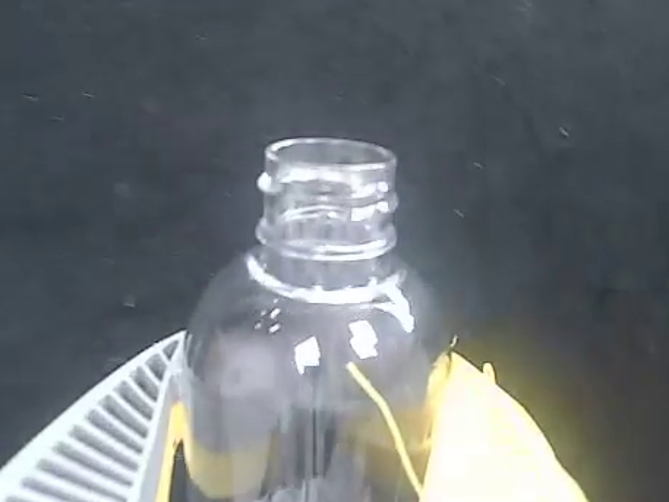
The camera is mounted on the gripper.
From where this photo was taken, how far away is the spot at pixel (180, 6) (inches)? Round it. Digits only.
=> 8
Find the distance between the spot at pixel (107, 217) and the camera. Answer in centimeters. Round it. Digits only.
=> 19
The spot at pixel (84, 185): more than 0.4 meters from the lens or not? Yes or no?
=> No
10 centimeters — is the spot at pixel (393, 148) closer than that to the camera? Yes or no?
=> No
